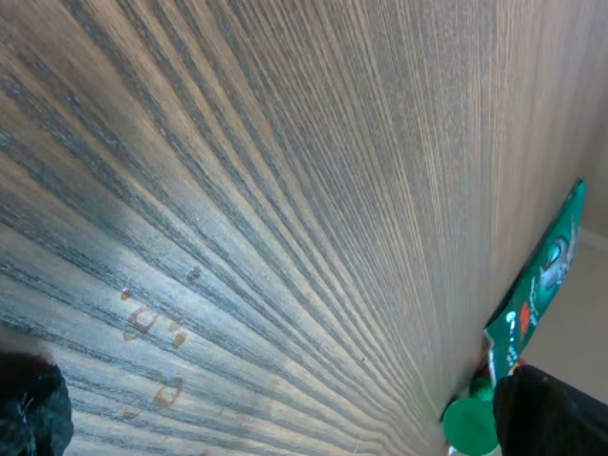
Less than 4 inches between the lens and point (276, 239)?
no

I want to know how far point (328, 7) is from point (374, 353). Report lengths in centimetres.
19.1 centimetres

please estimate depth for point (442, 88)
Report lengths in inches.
7.5 inches

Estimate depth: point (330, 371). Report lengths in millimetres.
219 millimetres

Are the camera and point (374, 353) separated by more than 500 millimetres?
no

